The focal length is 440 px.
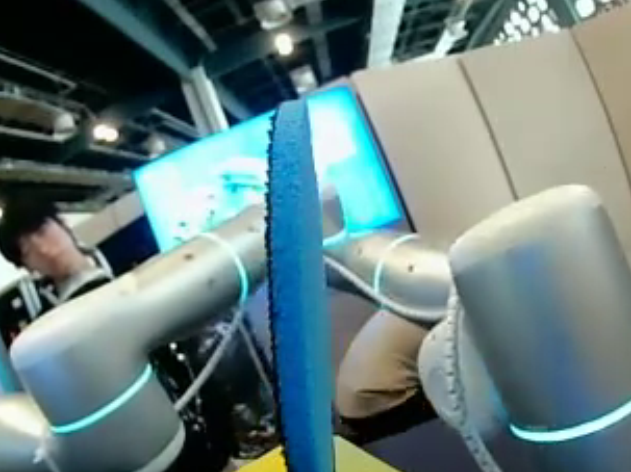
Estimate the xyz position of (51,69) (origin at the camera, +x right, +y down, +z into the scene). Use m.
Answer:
(-3.386, -2.235, 4.642)

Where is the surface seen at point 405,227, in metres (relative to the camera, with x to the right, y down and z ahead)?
(0.401, -0.040, 1.944)

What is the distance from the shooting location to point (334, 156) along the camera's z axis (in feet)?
6.12

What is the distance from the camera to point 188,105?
238.25 inches

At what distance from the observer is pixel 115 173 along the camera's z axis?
6.59 m

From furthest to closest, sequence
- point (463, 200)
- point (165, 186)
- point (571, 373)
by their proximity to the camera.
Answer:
1. point (463, 200)
2. point (165, 186)
3. point (571, 373)

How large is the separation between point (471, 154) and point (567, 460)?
2.08 metres

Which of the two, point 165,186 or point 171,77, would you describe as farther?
point 171,77

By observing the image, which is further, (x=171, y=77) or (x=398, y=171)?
(x=171, y=77)

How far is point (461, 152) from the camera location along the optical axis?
2068mm

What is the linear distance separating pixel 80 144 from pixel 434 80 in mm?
5663

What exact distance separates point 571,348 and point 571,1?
6.44 metres

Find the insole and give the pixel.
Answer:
[294,371]

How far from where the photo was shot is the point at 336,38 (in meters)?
6.61

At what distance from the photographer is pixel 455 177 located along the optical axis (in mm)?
2046

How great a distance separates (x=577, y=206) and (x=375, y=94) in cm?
188.7

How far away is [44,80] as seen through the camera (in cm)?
476.6

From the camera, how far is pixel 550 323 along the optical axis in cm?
18.4
